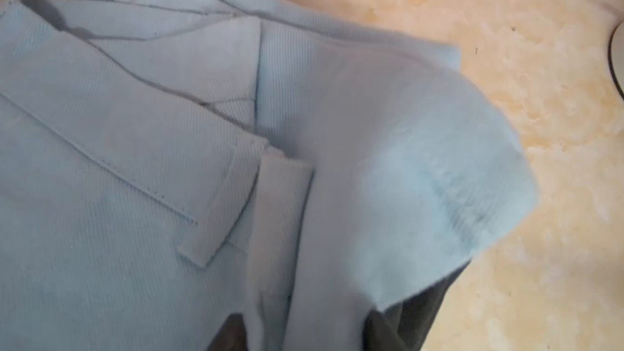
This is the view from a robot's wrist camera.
1. Fingertips: closer than 10 centimeters to the light blue trousers at <66, 212>? Yes or no?
No.
